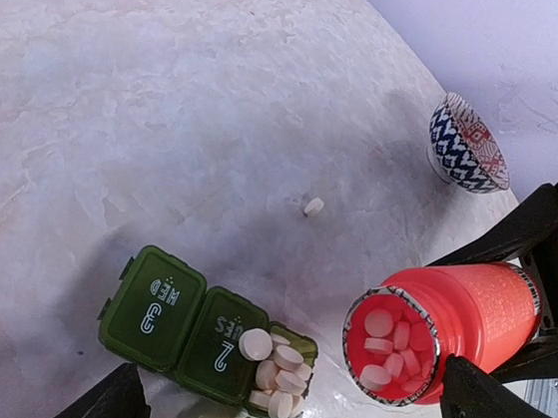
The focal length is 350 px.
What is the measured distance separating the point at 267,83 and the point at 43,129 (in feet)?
0.520

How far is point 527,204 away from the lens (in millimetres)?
139

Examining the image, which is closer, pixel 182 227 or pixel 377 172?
pixel 182 227

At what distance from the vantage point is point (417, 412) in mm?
188

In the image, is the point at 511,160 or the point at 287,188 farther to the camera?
the point at 511,160

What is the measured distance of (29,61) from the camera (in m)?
0.147

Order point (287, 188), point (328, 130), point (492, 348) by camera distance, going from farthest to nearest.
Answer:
point (328, 130) → point (287, 188) → point (492, 348)

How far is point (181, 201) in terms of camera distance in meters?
0.168

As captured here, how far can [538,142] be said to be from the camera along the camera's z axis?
509 mm

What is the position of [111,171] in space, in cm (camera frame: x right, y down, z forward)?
(-7.9, -1.8, 15.3)

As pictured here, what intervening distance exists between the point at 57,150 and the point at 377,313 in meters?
0.152

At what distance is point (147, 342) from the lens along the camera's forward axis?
10.7 centimetres

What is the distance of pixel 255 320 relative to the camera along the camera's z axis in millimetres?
134

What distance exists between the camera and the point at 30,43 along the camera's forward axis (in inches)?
5.94

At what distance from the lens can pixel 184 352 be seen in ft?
0.373

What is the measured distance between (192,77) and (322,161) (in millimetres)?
105

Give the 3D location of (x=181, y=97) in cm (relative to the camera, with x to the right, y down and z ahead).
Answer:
(-5.8, -6.6, 19.6)

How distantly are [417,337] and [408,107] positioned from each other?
0.339 meters

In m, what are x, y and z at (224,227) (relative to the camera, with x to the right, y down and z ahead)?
(-0.027, 0.009, 0.175)

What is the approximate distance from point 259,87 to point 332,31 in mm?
183

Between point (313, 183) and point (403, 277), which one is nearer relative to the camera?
point (403, 277)

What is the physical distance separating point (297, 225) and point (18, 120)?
0.529 feet

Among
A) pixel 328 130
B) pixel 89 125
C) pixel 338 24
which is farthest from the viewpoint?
pixel 338 24
